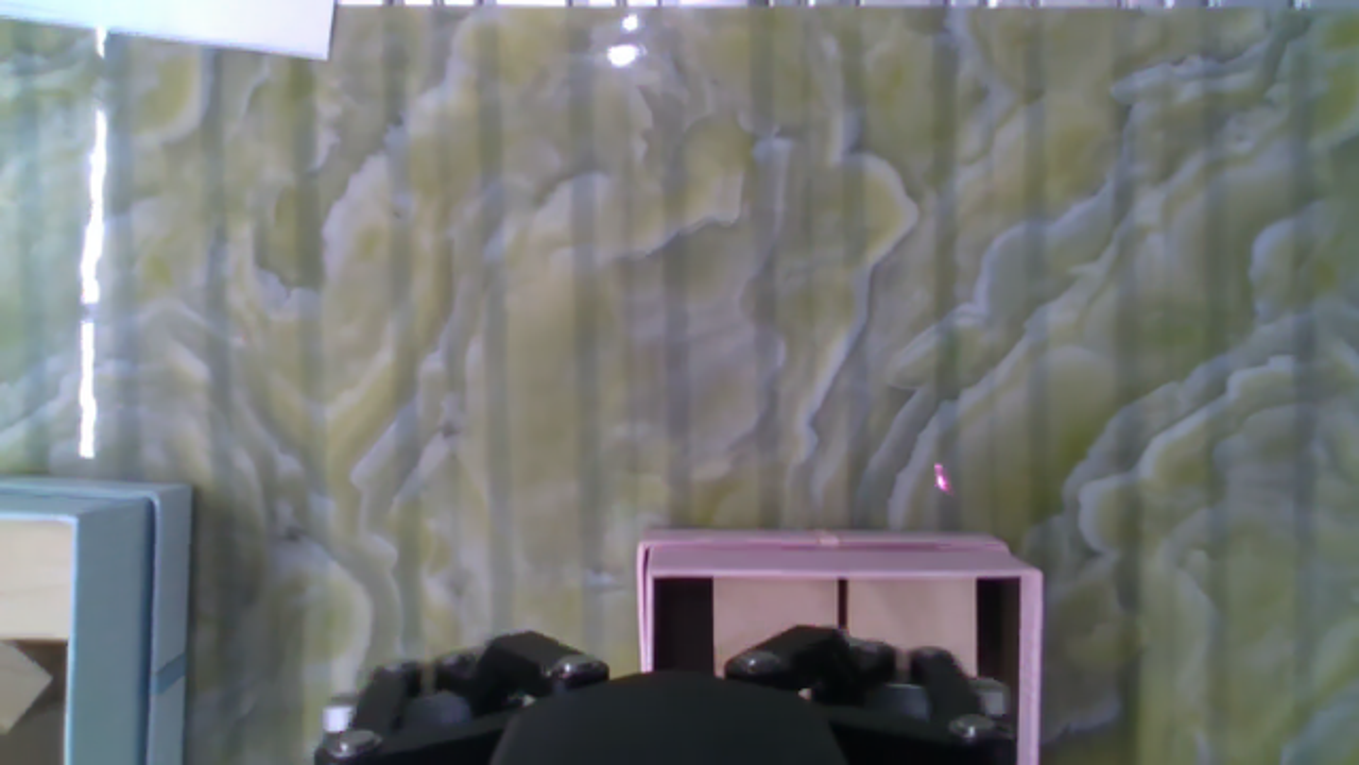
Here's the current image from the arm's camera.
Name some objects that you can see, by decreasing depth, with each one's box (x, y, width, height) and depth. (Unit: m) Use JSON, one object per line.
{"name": "light blue box", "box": [0, 478, 191, 287], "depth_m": 0.379}
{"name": "pink box", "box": [637, 529, 406, 236], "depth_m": 0.367}

